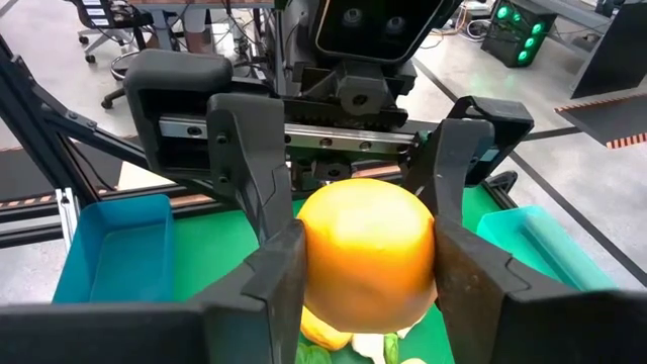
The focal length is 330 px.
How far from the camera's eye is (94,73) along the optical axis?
93.90 inches

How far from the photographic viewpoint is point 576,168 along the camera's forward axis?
82.91 inches

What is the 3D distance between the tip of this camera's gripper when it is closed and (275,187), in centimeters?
3.4

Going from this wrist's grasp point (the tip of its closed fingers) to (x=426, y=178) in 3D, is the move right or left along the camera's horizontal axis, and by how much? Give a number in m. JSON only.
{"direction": "right", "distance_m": 0.037}

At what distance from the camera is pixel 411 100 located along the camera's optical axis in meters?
2.599

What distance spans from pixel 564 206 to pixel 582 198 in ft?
0.508

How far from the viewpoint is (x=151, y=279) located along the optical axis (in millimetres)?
487

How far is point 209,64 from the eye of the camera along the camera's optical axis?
0.130 metres

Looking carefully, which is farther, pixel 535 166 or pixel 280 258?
pixel 535 166

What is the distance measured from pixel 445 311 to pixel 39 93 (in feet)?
1.594

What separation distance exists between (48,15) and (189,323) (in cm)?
424.5

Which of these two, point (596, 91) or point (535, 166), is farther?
point (596, 91)

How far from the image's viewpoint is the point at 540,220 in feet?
1.824

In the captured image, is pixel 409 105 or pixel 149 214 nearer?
pixel 149 214

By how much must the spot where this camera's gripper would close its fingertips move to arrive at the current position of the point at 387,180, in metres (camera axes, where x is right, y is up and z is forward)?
(0.120, 0.020, 0.552)

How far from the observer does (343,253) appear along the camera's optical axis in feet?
0.299

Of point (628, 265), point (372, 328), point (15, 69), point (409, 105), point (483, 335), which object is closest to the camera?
point (483, 335)

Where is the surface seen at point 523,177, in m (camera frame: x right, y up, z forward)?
(1.240, 0.025, 2.021)

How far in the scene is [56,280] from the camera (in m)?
0.480

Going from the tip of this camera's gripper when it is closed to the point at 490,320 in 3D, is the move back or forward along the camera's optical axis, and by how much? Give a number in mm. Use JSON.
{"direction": "back", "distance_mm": 45}

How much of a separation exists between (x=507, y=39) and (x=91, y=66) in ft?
11.965

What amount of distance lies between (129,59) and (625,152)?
3616 mm

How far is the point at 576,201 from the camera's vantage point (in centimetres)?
188.1

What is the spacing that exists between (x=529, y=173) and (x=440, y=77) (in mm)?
1249

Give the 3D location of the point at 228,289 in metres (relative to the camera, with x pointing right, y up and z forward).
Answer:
(-0.018, -0.021, 0.063)

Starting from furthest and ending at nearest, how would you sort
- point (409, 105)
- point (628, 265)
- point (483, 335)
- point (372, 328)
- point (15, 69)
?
point (409, 105)
point (628, 265)
point (15, 69)
point (372, 328)
point (483, 335)

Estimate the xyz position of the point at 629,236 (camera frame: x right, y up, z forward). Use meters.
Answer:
(1.618, -0.289, 1.718)
